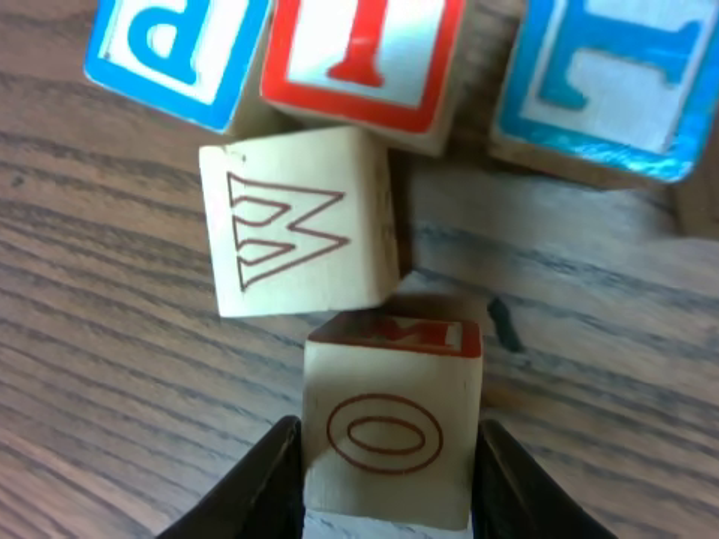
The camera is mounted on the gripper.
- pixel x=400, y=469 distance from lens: 83 millimetres
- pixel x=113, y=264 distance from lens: 125 millimetres
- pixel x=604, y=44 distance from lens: 69 millimetres
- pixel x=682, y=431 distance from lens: 100 millimetres
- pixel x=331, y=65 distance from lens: 78 millimetres
